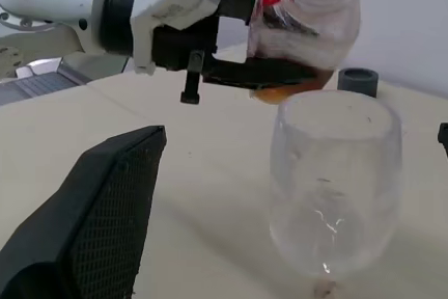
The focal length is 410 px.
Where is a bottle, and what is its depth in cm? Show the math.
Position in the image: (305, 17)
Endpoints: (251, 19), (359, 28)
Size in pixels = √((359 - 251)² + (28 - 19)²) = 108 px
Physical size ≈ 6.0 cm
Distance = focal length × physical size / size in pixels = 410 × 6.0 / 108 = 22.8 cm
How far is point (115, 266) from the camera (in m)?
0.07
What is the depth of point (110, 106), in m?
0.62
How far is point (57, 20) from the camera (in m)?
0.23
